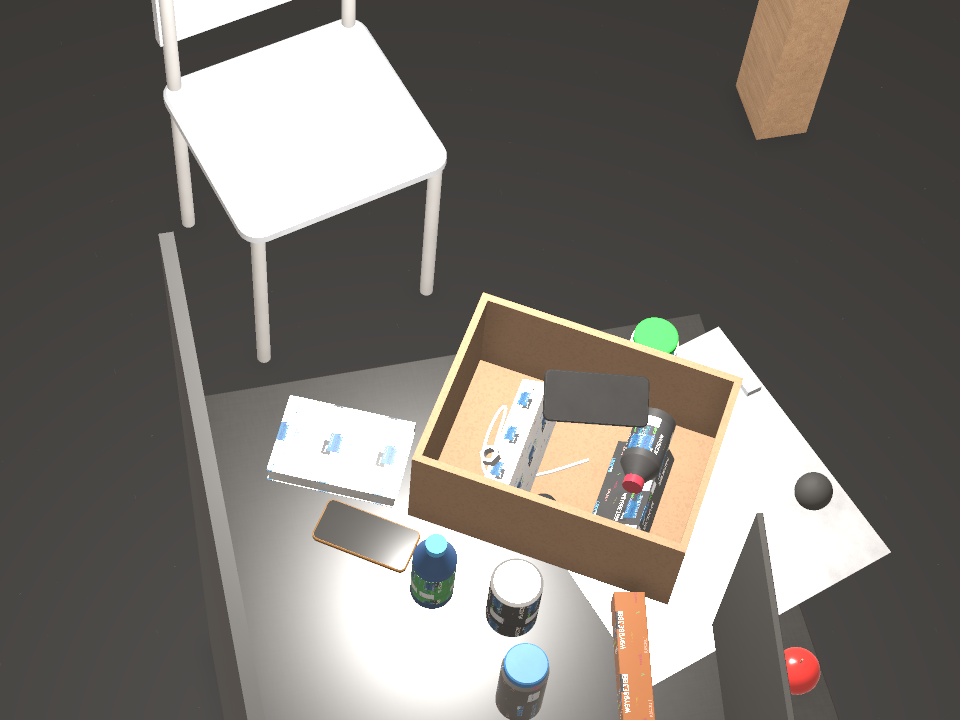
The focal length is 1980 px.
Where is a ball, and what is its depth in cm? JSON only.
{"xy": [813, 491], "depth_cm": 291.3}
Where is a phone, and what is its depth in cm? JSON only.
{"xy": [366, 535], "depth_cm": 287.9}
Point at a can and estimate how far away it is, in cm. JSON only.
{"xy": [514, 597], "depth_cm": 273.1}
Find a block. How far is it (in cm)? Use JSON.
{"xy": [750, 383], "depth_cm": 304.9}
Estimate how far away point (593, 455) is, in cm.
297.7
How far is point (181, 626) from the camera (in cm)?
378.8
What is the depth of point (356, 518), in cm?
289.2
